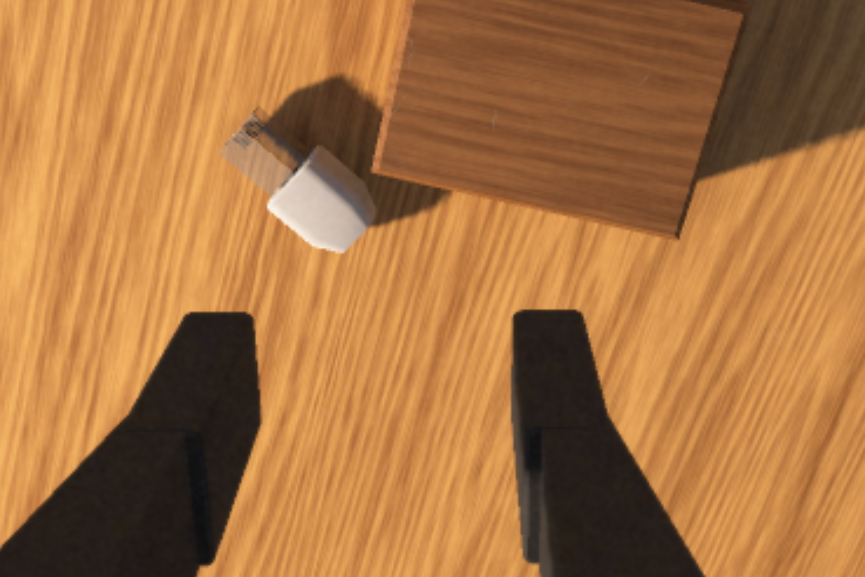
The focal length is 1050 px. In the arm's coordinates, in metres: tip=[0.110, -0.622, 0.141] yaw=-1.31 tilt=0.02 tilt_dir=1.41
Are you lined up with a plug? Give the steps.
Plug: pixel (301, 184)
Spot straight below the gripper: (421, 179)
Offset right in the picture ≈ -0.027 m
Offset up in the picture ≈ -0.006 m
Picture right, in the arm's axes = (cos(yaw), sin(yaw)) = (cos(-1.31), sin(-1.31)) = (0.258, -0.966)
Picture up, in the arm's axes = (-sin(yaw), cos(yaw)) = (0.966, 0.258)
Move = offset right × picture right + offset up × picture up = -0.027 × (0.258, -0.966) + (-0.006) × (0.966, 0.258) = (-0.013, 0.025) m
Target = tip + move = (0.110, -0.622) + (-0.013, 0.025) = (0.097, -0.597) m
Distance to move = √((-0.013)² + 0.025²) = 0.028 m
Lined up (within 0.02 m)? 0.028 ≥ 0.02, so no
